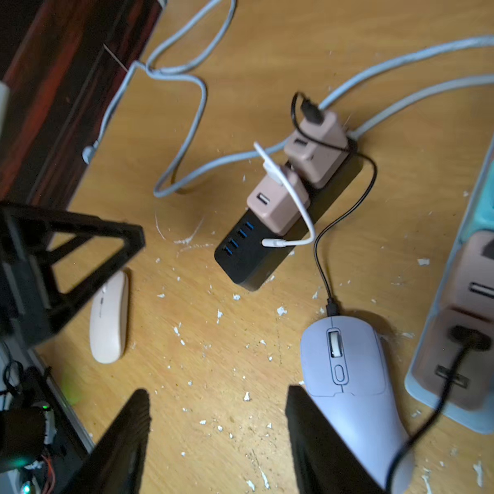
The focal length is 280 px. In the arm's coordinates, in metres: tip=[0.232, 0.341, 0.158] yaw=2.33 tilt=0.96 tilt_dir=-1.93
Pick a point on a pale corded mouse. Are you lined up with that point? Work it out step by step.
Pale corded mouse: at (344, 366)
Spot straight below the gripper: (316, 381)
Error right in the picture ≈ 0.020 m
Error up in the picture ≈ 0.010 m
Picture right, in the arm's axes = (cos(yaw), sin(yaw)) = (cos(2.33), sin(2.33)) = (-0.688, 0.725)
Picture up, in the arm's axes = (-sin(yaw), cos(yaw)) = (-0.725, -0.688)
Move = error right · picture right + error up · picture up = 0.020 · (-0.688, 0.725) + 0.010 · (-0.725, -0.688) = (-0.021, 0.008) m
New position = tip + move = (0.232, 0.341) + (-0.021, 0.008) = (0.211, 0.349) m
Distance to move = √((-0.021)² + 0.008²) = 0.022 m
Lined up (within 0.02 m)? 0.022 ≥ 0.02, so no
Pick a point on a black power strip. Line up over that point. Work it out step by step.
Black power strip: at (245, 259)
Spot straight below the gripper: (316, 381)
Error right in the picture ≈ -0.052 m
Error up in the picture ≈ 0.095 m
Picture right, in the arm's axes = (cos(yaw), sin(yaw)) = (cos(2.33), sin(2.33)) = (-0.688, 0.725)
Picture up, in the arm's axes = (-sin(yaw), cos(yaw)) = (-0.725, -0.688)
Move = error right · picture right + error up · picture up = -0.052 · (-0.688, 0.725) + 0.095 · (-0.725, -0.688) = (-0.033, -0.103) m
New position = tip + move = (0.232, 0.341) + (-0.033, -0.103) = (0.199, 0.238) m
Distance to move = √((-0.033)² + (-0.103)²) = 0.108 m
Lined up to begin with (within 0.02 m)? 0.108 ≥ 0.02, so no
